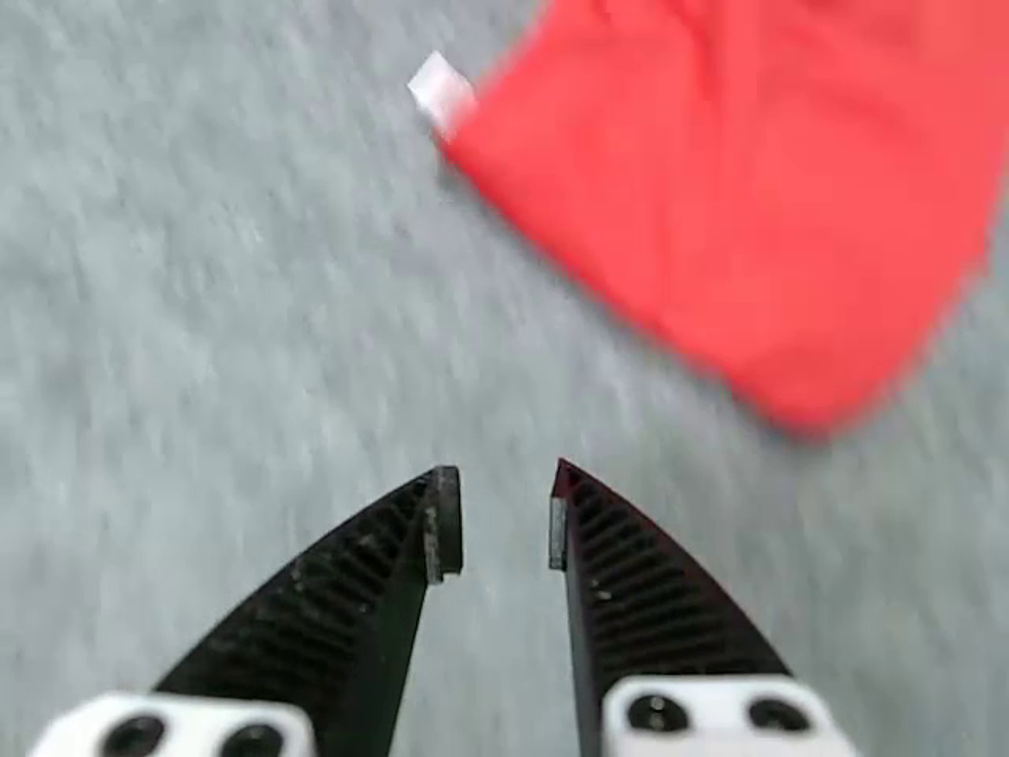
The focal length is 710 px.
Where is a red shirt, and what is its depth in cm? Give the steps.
Pixel: (741, 190)
Edges: (505, 216), (994, 216)
Apparent size = 994 - 505 = 489 px
Real size ≈ 14.3 cm
Distance = focal length · real size / apparent size = 710 · 14.3 / 489 = 20.8 cm
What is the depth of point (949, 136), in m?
0.211
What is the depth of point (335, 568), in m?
0.103
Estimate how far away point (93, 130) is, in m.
0.213
